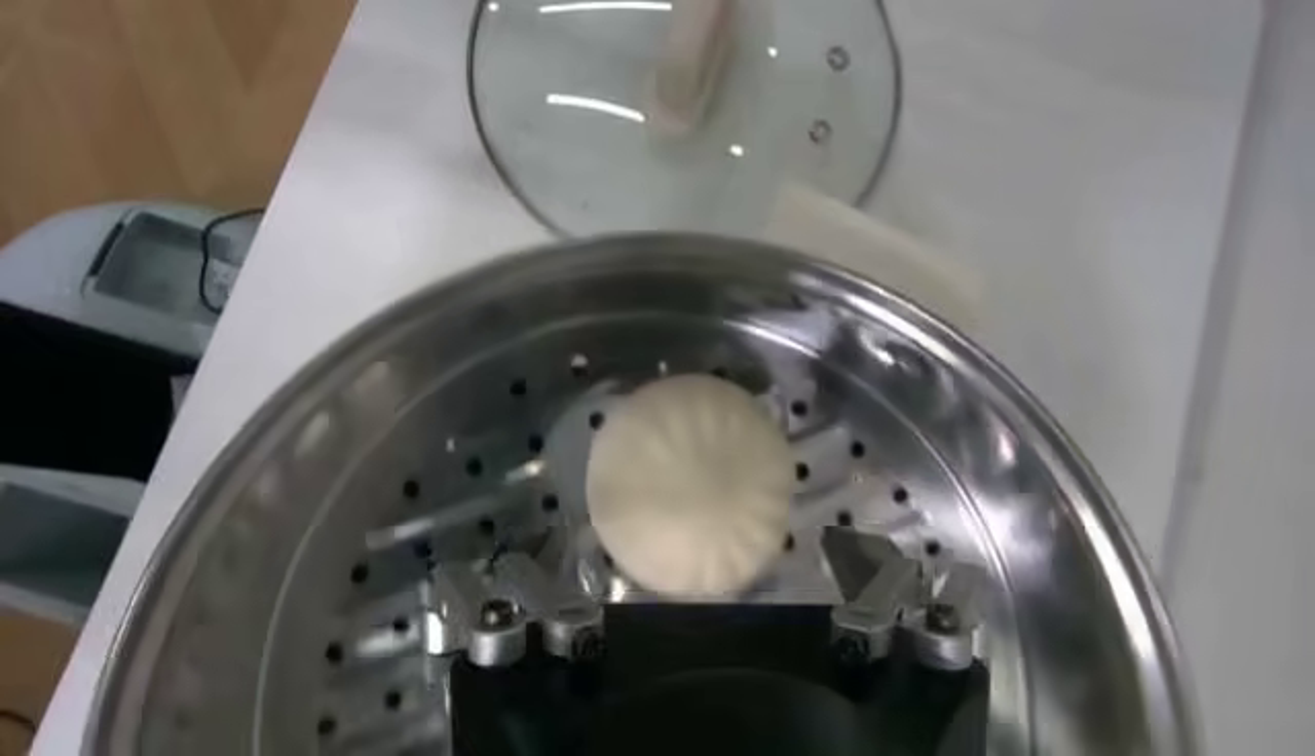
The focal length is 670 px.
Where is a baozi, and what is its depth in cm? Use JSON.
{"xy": [689, 483], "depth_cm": 21.7}
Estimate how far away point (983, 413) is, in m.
0.21
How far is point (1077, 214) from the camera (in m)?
0.45
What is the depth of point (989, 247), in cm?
44.1
